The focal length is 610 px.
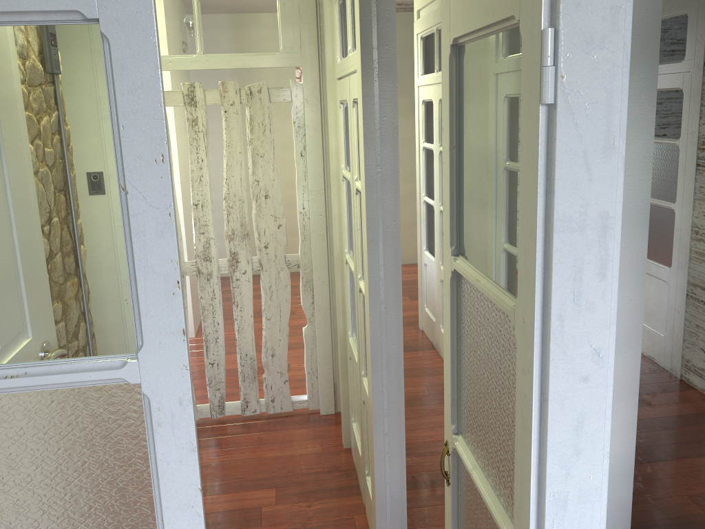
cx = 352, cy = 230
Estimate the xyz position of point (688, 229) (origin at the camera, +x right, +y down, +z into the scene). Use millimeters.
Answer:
(2240, -9, 4069)

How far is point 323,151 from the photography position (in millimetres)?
3628

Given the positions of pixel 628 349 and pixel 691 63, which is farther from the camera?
pixel 691 63

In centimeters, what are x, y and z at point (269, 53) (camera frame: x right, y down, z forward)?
(-47, -101, 348)

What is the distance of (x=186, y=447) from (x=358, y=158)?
1.82m

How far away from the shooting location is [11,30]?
75 centimetres

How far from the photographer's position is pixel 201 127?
355 cm

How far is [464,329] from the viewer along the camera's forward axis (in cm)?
134

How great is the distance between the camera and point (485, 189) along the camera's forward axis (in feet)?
3.78

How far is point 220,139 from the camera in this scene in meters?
7.00

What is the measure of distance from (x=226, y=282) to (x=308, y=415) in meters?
3.38

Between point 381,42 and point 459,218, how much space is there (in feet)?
2.84

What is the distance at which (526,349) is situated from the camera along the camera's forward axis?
0.96 m

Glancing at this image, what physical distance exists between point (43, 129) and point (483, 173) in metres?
0.74

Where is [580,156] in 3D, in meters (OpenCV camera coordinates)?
(0.32, -0.10, 0.85)

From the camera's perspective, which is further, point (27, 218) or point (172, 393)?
point (172, 393)

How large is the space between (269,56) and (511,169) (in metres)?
2.72

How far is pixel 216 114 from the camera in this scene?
694 centimetres

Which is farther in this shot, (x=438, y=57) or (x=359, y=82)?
(x=438, y=57)

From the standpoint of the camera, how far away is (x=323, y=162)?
364cm

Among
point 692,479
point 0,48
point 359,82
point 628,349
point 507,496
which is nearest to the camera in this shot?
point 0,48

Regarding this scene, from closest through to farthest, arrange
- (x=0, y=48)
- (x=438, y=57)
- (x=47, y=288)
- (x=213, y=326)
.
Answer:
(x=0, y=48), (x=47, y=288), (x=213, y=326), (x=438, y=57)

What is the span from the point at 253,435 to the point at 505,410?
2905mm
